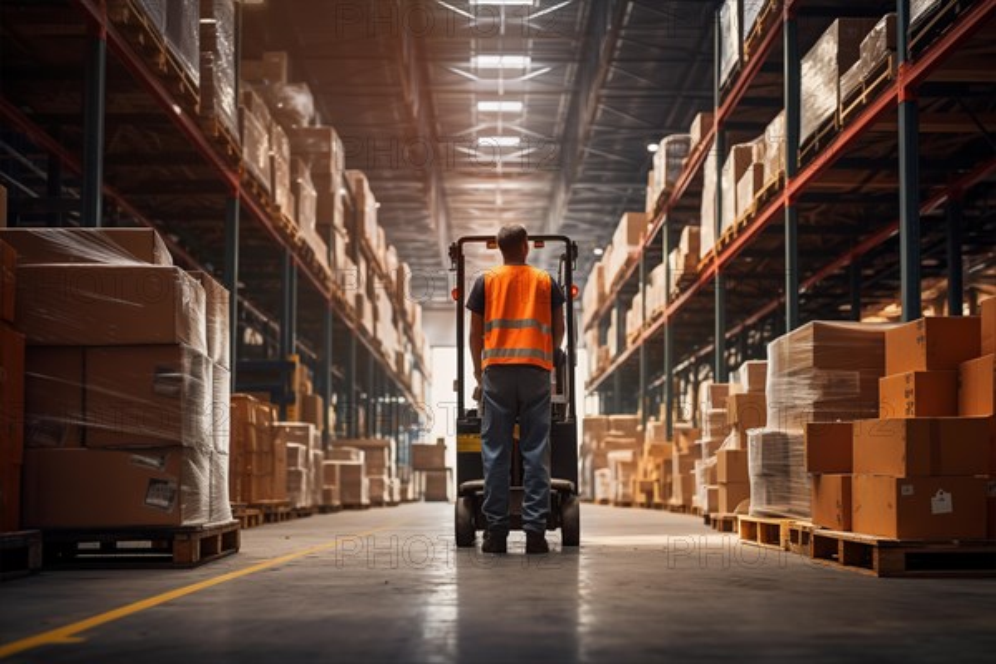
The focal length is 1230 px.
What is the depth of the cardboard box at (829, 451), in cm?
685.9
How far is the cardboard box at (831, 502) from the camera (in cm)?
663.7
